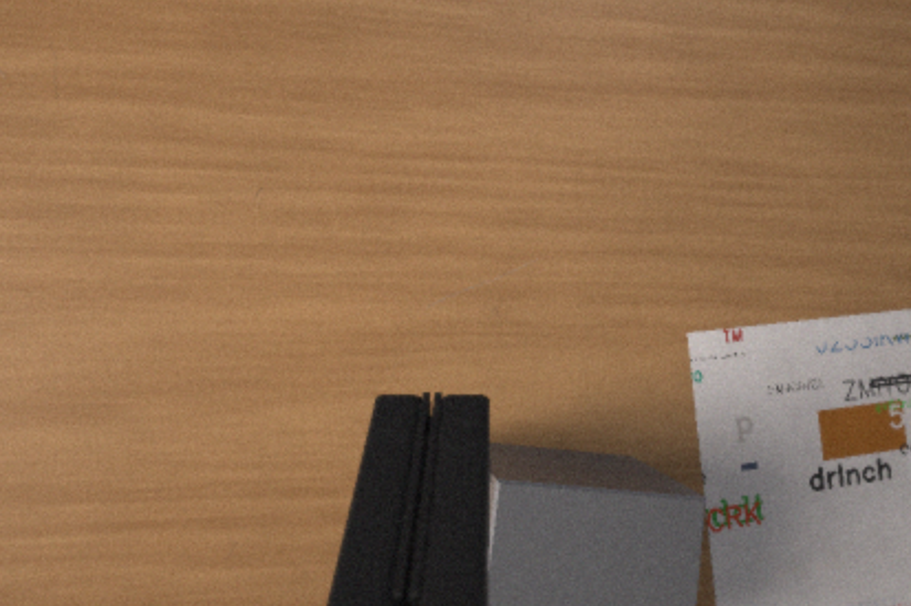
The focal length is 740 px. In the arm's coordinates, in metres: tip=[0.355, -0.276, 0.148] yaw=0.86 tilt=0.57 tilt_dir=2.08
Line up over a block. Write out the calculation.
Block: pixel (590, 549)
Going straight down, the gripper lands at: (384, 359)
Gap right in the image ≈ 0.047 m
Gap up in the image ≈ -0.042 m
Image right, in the arm's axes = (cos(yaw), sin(yaw)) = (cos(0.86), sin(0.86)) = (0.652, 0.758)
Image up, in the arm's axes = (-sin(yaw), cos(yaw)) = (-0.758, 0.652)
Move = gap right × image right + gap up × image up = 0.047 × (0.652, 0.758) + (-0.042) × (-0.758, 0.652) = (0.062, 0.008) m
Goal = tip + move = (0.355, -0.276) + (0.062, 0.008) = (0.417, -0.268) m
Length of the move = √(0.062² + 0.008²) = 0.063 m
Lined up before the move (within 0.02 m)? 0.063 ≥ 0.02, so no
